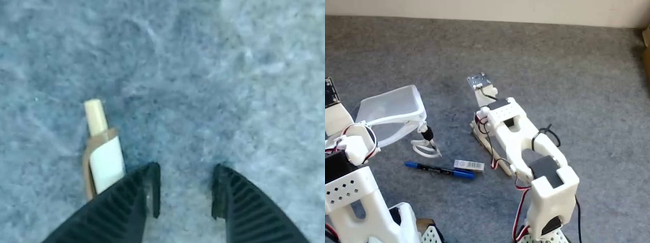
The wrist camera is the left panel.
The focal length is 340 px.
[request] Give me the depth of the tan-and-white stick at pixel (102, 148).
Options: 0.256 m | 0.056 m | 0.549 m | 0.119 m
[reply] 0.119 m
[request] Range to the spot at (270, 49)?
Options: 0.112 m | 0.056 m | 0.224 m | 0.028 m
[reply] 0.112 m
[request] Depth reading at the spot at (38, 207)?
Options: 0.209 m | 0.083 m | 0.132 m | 0.052 m
[reply] 0.132 m
[request] does the spot at (228, 101) exceed 0.08 m in distance from the camera
Options: Yes | No
[reply] Yes
[request] Is the spot at (185, 62) more distant from the camera than 0.08 m?
Options: Yes | No
[reply] Yes
